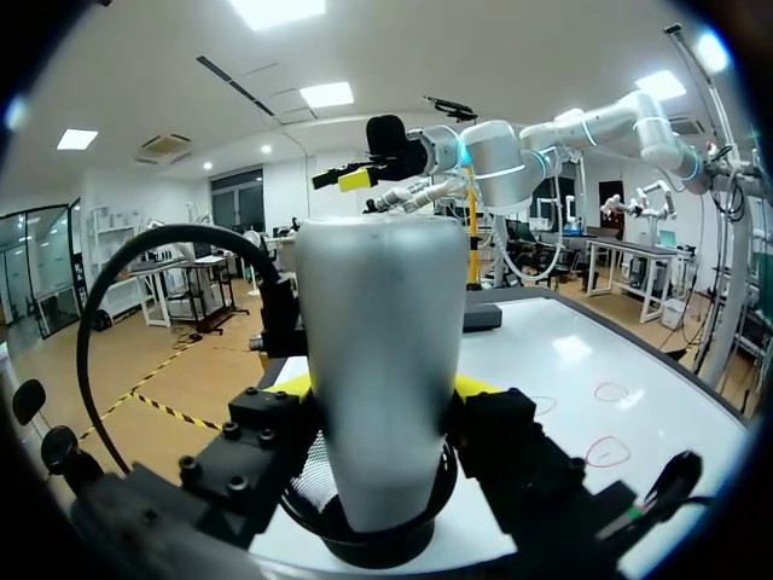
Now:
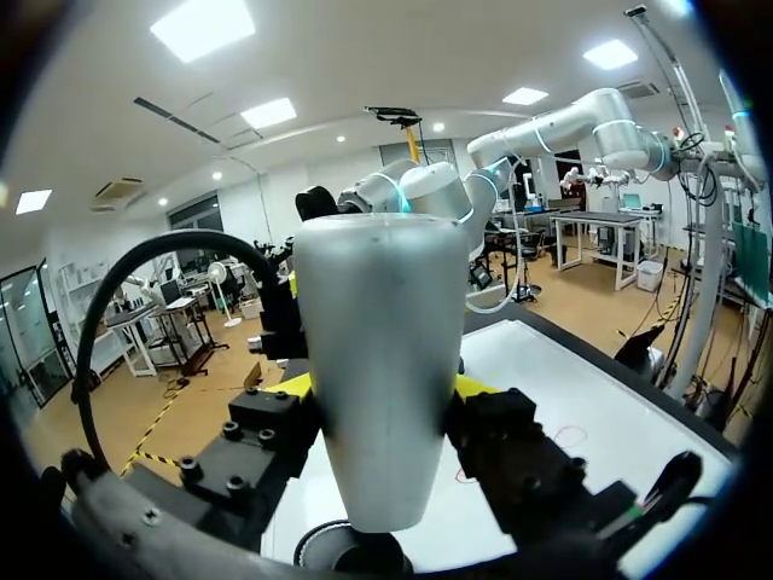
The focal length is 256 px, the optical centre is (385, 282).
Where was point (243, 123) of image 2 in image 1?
[300, 100]
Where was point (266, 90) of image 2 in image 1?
[327, 71]
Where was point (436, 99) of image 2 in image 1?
[491, 107]
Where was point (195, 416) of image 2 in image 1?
[200, 369]
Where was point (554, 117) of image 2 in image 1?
[600, 112]
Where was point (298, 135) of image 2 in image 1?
[352, 122]
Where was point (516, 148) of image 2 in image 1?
[564, 137]
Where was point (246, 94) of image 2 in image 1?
[309, 72]
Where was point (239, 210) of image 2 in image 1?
[282, 187]
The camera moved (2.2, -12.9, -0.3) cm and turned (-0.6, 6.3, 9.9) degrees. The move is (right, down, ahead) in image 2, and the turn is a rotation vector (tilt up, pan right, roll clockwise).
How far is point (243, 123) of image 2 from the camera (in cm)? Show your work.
In image 1: (300, 100)
Lens distortion: too large to triangulate
Estimated depth ≈ 236.6 cm
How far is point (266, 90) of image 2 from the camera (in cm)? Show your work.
In image 1: (327, 71)
Lens distortion: too large to triangulate
Estimated depth ≈ 182.7 cm
